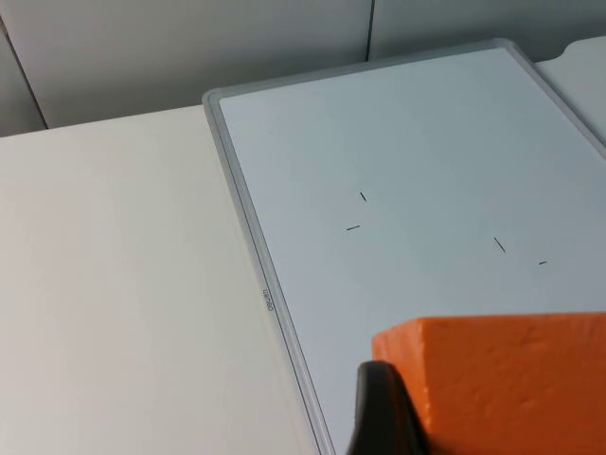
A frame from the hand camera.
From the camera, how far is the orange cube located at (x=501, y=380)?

101 mm

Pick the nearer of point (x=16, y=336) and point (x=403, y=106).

point (x=16, y=336)

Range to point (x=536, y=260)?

520 mm

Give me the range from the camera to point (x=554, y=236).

538 mm

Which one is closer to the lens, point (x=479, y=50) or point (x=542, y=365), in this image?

point (x=542, y=365)

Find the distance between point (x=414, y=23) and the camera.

711 mm

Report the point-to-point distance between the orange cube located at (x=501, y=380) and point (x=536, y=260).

452 mm

